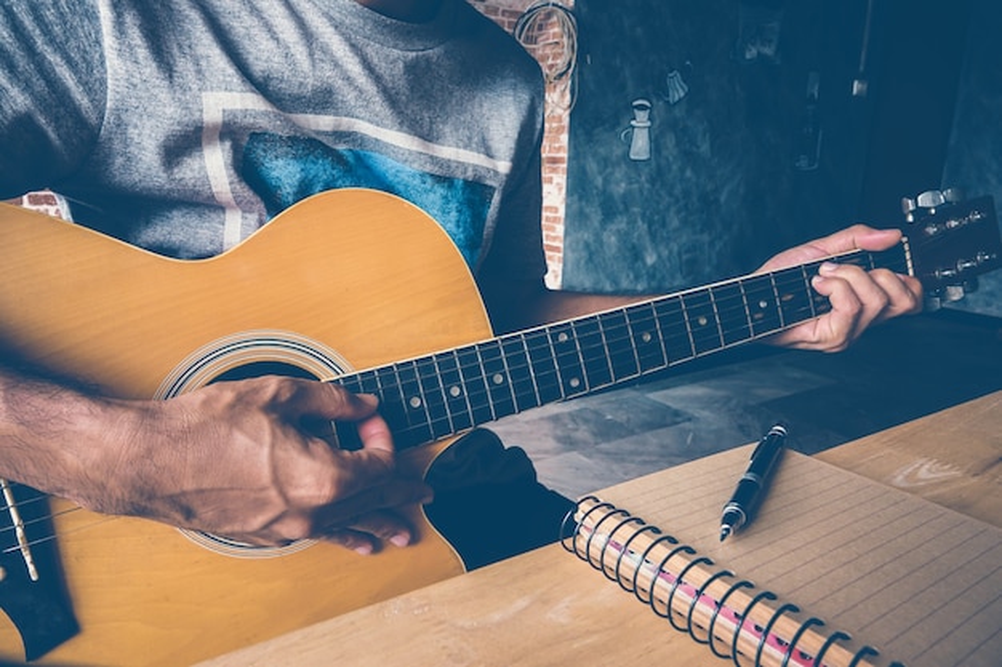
1. The guitar neck at pixel (594,351) from the spot at pixel (228,421), distance?
A. 17 cm B. 23 cm C. 33 cm D. 12 cm
C. 33 cm
2. Compute the depth of the guitar neck in camera coordinates.
A. 82 cm B. 172 cm
A. 82 cm
3. What's the distance to the spot at pixel (364,3) from the camera position?
A. 328 cm B. 88 cm C. 137 cm D. 212 cm
B. 88 cm
4. is the ballpoint pen further away than 35 cm from cam
A. Yes B. No
A. Yes
5. What depth would a depth sensor at the camera report for the spot at pixel (713,307)?
A. 139 cm B. 87 cm C. 350 cm D. 220 cm
B. 87 cm
6. 160 cm — is the spot at pixel (228,421) closer than that to the camera?
A. No B. Yes
B. Yes
7. Depth reading at the spot at pixel (474,471)?
A. 159 cm B. 89 cm
B. 89 cm
